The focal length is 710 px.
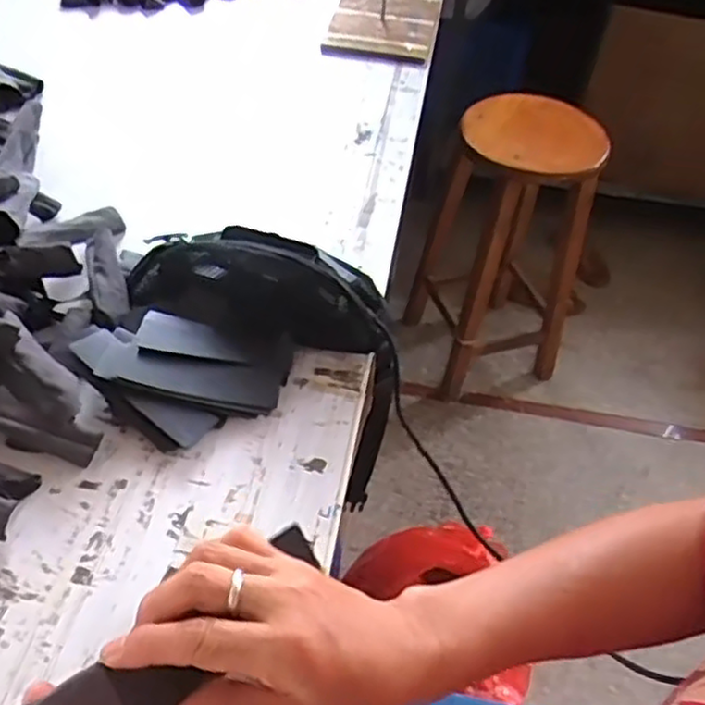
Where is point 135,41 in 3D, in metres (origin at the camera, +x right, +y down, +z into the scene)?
(-0.394, -0.565, 1.296)

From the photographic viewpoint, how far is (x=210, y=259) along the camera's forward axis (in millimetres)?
735

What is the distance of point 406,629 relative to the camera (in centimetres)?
35.7

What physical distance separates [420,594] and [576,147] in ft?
3.731

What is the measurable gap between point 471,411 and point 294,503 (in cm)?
110.2

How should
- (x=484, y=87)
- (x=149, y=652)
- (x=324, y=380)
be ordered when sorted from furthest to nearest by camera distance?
(x=484, y=87)
(x=324, y=380)
(x=149, y=652)

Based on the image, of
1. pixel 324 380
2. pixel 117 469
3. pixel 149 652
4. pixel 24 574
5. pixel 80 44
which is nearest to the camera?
pixel 149 652

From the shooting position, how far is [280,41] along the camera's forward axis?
1307mm

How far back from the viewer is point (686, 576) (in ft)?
1.347

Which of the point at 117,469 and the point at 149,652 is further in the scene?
the point at 117,469

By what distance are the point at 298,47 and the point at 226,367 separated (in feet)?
2.636

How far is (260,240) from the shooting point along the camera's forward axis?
0.738 meters

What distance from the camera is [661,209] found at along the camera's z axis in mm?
2196

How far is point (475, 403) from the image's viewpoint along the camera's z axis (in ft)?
5.620

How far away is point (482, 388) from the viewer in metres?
1.777

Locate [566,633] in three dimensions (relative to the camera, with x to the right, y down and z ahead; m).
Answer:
(0.118, 0.155, 0.393)

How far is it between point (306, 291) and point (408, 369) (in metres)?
1.077

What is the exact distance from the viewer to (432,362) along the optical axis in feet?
5.922

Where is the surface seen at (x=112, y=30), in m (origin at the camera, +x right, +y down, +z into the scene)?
(-0.429, -0.576, 1.275)

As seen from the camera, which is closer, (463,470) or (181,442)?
(181,442)

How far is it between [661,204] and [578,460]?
3.230 ft

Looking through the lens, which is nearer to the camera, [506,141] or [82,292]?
[82,292]

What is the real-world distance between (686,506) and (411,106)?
84.8 cm
